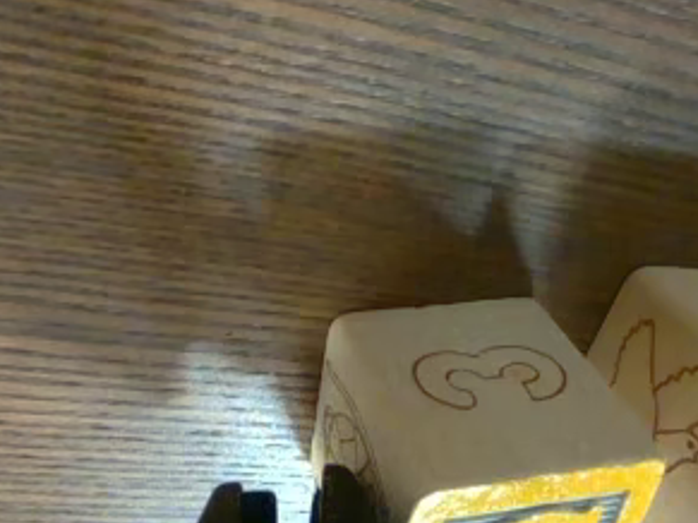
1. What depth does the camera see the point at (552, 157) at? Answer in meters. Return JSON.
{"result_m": 0.099}
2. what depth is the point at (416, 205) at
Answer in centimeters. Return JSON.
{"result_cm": 9.7}
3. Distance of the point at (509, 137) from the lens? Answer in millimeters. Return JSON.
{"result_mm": 96}
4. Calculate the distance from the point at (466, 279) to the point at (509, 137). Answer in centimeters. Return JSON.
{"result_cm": 2.0}
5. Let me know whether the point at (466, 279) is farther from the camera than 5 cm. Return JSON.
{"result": true}
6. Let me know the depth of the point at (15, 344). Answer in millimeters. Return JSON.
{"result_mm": 91}
